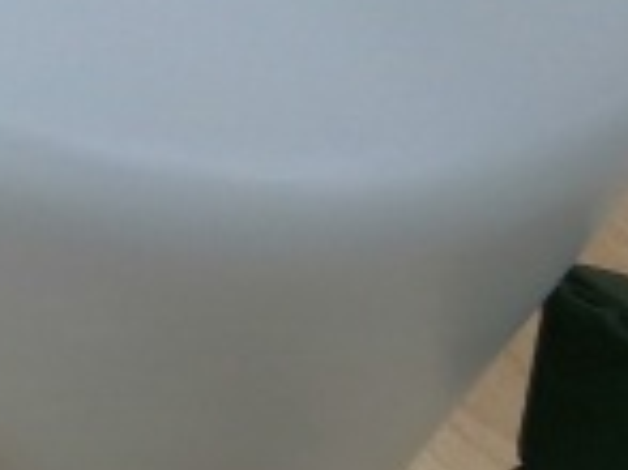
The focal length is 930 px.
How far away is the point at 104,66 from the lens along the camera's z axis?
0.06 meters

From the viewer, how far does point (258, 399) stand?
7.2 centimetres

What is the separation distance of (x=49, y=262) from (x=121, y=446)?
4.1 cm

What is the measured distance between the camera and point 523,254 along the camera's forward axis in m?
0.07

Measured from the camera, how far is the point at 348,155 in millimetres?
57

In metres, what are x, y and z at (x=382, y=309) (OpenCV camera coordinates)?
(0.004, 0.005, 0.065)

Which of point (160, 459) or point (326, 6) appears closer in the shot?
point (326, 6)

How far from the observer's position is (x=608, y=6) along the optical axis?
2.61 inches

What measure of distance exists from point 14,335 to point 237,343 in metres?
0.02

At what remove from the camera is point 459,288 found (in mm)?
67

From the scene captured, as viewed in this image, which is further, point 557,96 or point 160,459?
point 160,459

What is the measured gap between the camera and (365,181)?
0.185ft

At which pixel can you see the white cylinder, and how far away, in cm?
(224, 126), 5.6 cm

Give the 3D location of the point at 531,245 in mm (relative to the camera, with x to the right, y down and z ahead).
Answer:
(14, 1, 67)

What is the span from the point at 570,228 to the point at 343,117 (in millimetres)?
20

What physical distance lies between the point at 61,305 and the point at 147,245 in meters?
0.01

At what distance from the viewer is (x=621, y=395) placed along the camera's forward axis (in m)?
0.09
